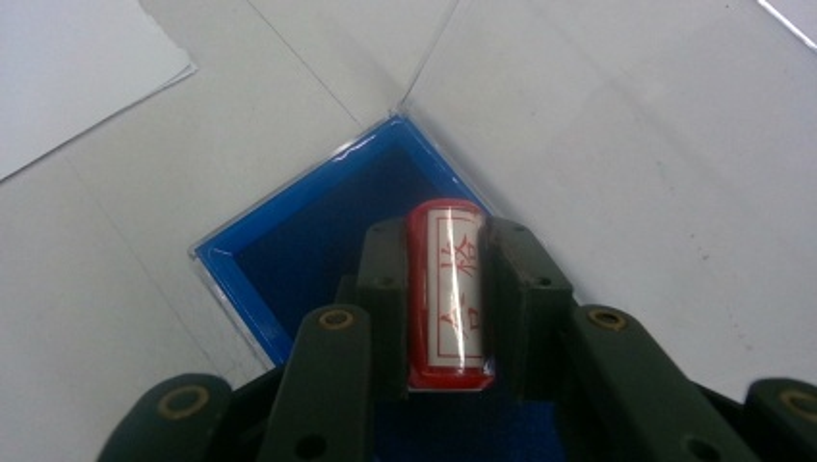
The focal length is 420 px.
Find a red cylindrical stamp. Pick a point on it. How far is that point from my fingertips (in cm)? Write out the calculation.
Where the fingertips would meet: pixel (440, 254), depth ≈ 11.2 cm
Red cylindrical stamp: pixel (446, 339), depth ≈ 8.6 cm
Forward = object depth - fingertip depth = 8.6 - 11.2 = -2.6 cm
Right of the fingertips ≈ -0.1 cm
Down from the fingertips ≈ 1.6 cm
Straight-line distance = sqrt(forward^2 + right^2 + down^2) = sqrt((-2.6)^2 + (-0.1)^2 + 1.6^2) = 3.1 cm
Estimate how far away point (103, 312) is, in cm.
13.5
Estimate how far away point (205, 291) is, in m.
0.140
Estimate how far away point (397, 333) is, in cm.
7.7
